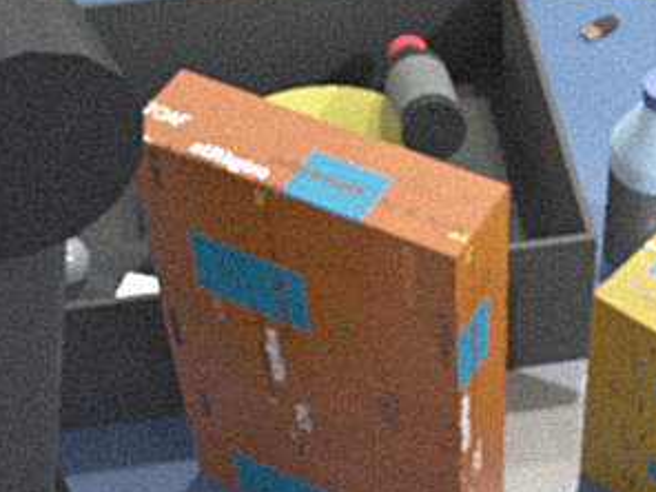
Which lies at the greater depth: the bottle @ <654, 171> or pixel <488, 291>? bottle @ <654, 171>
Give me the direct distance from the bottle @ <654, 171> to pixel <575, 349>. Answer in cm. 13.2
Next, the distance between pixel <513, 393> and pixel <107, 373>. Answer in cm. 27.0
